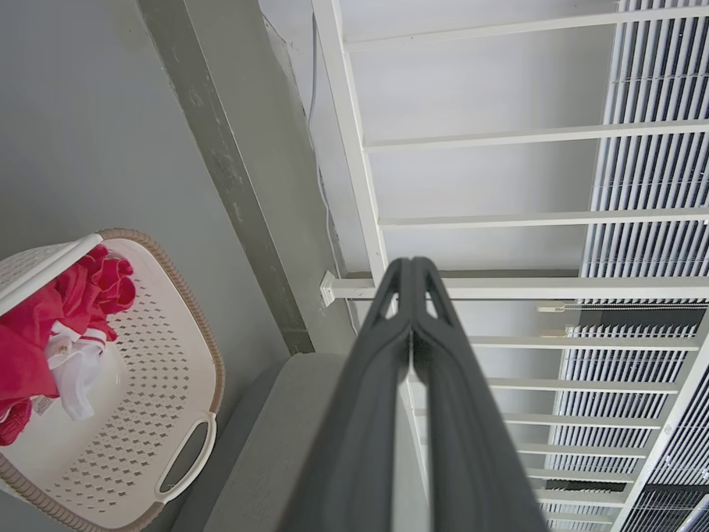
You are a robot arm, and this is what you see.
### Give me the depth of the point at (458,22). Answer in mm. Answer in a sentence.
The depth of the point at (458,22) is 788 mm.

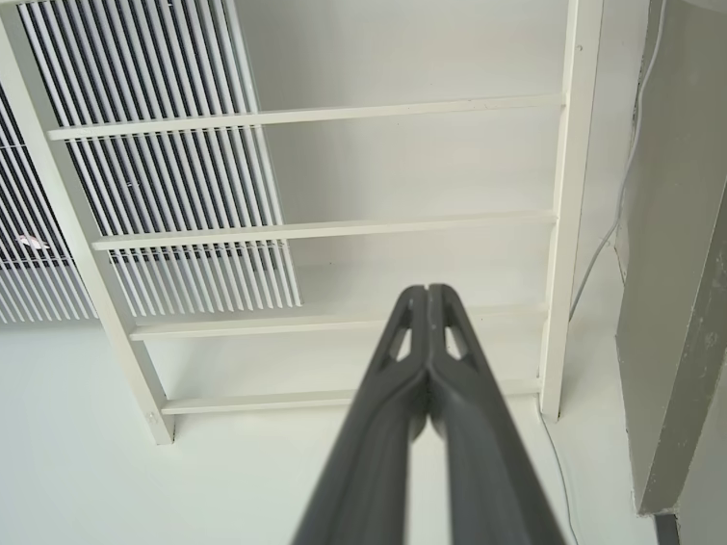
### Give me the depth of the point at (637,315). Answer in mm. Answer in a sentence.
The depth of the point at (637,315) is 899 mm.

